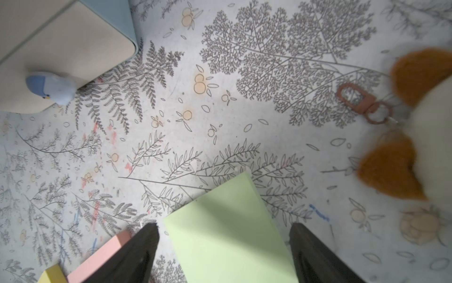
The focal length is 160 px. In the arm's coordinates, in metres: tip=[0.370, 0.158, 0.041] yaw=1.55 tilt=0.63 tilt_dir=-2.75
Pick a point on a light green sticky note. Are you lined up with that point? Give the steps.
Light green sticky note: at (228, 244)
Where the gripper would land if lowered straight down: (232, 220)
Error right in the image ≈ -0.004 m
Error up in the image ≈ -0.017 m
Image right, in the arm's axes = (cos(yaw), sin(yaw)) = (cos(1.55), sin(1.55)) = (0.021, 1.000)
Image up, in the arm's axes = (-sin(yaw), cos(yaw)) = (-1.000, 0.021)
Move = error right * image right + error up * image up = -0.004 * (0.021, 1.000) + (-0.017) * (-1.000, 0.021) = (0.017, -0.004) m
Goal = tip + move = (0.370, 0.158) + (0.017, -0.004) = (0.387, 0.154) m
Length of the move = sqrt(0.017^2 + (-0.004)^2) = 0.017 m
Lined up (within 0.02 m)? 0.017 < 0.02, so yes
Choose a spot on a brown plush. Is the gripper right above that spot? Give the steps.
Brown plush: at (385, 180)
Where the gripper would land if lowered straight down: (232, 220)
Error right in the image ≈ 0.085 m
Error up in the image ≈ 0.031 m
Image right, in the arm's axes = (cos(yaw), sin(yaw)) = (cos(1.55), sin(1.55)) = (0.021, 1.000)
Image up, in the arm's axes = (-sin(yaw), cos(yaw)) = (-1.000, 0.021)
Move = error right * image right + error up * image up = 0.085 * (0.021, 1.000) + 0.031 * (-1.000, 0.021) = (-0.029, 0.086) m
Goal = tip + move = (0.370, 0.158) + (-0.029, 0.086) = (0.341, 0.244) m
Length of the move = sqrt((-0.029)^2 + 0.086^2) = 0.091 m
Lined up (within 0.02 m)? 0.091 >= 0.02, so no
